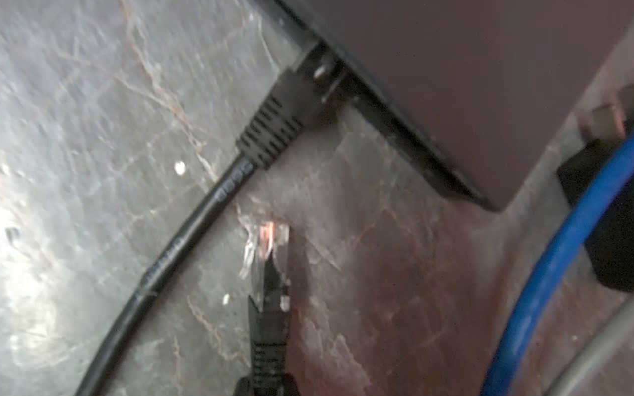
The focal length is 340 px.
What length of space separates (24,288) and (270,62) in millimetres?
90

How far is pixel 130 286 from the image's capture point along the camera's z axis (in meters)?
0.09

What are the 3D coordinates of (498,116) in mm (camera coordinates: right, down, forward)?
(46, -20, 98)

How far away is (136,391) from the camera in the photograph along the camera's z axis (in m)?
0.09

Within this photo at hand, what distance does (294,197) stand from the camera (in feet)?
0.34

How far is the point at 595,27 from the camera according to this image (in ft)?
0.35

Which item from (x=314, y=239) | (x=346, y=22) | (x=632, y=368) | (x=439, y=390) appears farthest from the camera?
(x=632, y=368)

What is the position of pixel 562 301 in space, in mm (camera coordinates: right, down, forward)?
(90, 37, 145)

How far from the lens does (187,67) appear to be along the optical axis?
0.295ft

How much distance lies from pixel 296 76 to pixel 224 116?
0.03 metres

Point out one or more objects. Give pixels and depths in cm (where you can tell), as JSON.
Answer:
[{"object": "plugged-in black cable", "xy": [149, 279]}, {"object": "plug", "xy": [269, 273], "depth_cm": 8.1}]

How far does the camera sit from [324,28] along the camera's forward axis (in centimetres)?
7.9

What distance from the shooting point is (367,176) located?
11.2 centimetres

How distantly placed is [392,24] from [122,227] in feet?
0.28

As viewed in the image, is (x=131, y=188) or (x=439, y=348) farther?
(x=439, y=348)

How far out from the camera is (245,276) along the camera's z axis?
3.89 inches

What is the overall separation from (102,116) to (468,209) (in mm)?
119

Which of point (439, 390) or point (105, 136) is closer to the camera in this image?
point (105, 136)
